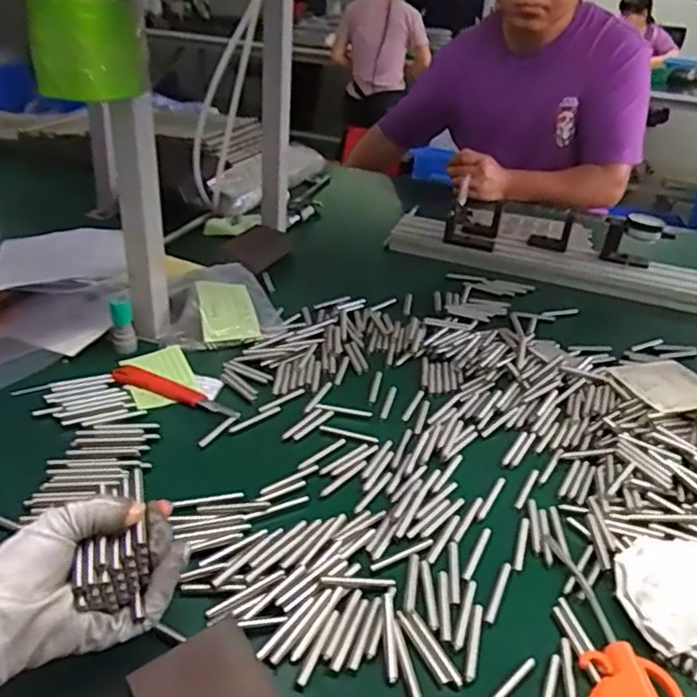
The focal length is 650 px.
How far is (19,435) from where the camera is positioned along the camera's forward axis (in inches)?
24.50

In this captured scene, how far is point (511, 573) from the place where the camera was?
0.498m

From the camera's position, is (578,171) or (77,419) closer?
(77,419)

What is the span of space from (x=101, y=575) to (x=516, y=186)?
110.5 centimetres

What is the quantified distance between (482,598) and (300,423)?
9.66 inches

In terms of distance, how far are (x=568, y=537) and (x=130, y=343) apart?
0.497 m

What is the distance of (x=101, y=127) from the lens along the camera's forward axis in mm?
1235

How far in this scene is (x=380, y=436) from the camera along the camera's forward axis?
632 mm

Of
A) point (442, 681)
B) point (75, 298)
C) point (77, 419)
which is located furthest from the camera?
point (75, 298)

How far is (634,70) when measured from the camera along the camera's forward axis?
1.247m

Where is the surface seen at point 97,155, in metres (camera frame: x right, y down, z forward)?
(-0.514, -0.396, 1.327)

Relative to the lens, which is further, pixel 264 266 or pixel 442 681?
pixel 264 266

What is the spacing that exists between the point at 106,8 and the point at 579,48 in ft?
3.542

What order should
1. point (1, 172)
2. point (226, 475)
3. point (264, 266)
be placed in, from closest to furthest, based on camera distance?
1. point (226, 475)
2. point (264, 266)
3. point (1, 172)

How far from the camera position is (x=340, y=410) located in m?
0.665

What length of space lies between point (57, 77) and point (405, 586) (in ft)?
1.657

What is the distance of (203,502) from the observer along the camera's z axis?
0.540 m

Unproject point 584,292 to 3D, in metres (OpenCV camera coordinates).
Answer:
(0.354, -0.084, 0.955)

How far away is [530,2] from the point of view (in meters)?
1.165

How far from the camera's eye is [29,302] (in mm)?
820

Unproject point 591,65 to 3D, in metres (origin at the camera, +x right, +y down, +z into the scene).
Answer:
(0.492, -0.573, 1.274)

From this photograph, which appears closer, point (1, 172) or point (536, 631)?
point (536, 631)

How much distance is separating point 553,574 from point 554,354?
32.9cm
